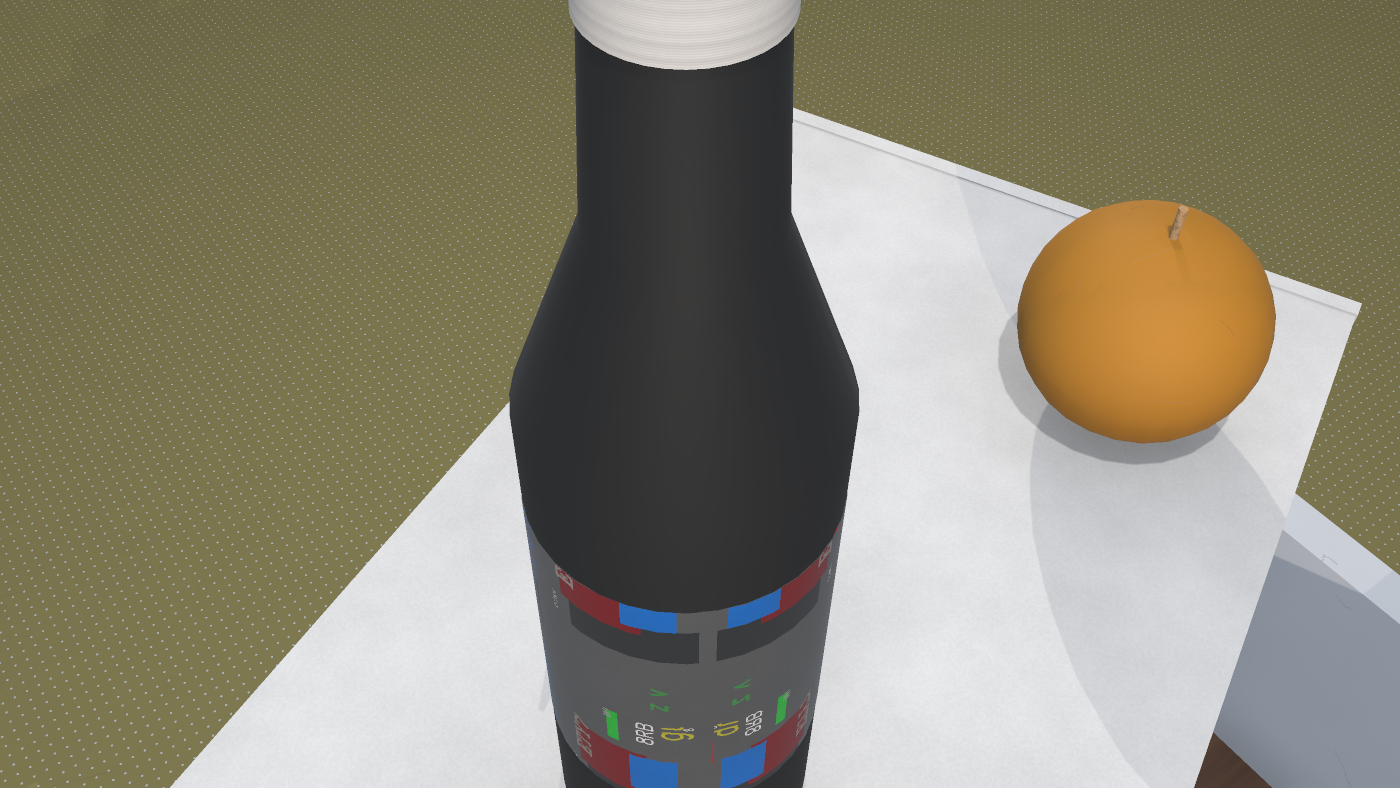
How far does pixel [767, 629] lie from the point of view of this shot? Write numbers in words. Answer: Twenty-four centimetres.
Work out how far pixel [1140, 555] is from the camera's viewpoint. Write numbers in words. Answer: Thirty-eight centimetres.
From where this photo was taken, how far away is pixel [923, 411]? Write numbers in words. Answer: Forty-one centimetres.
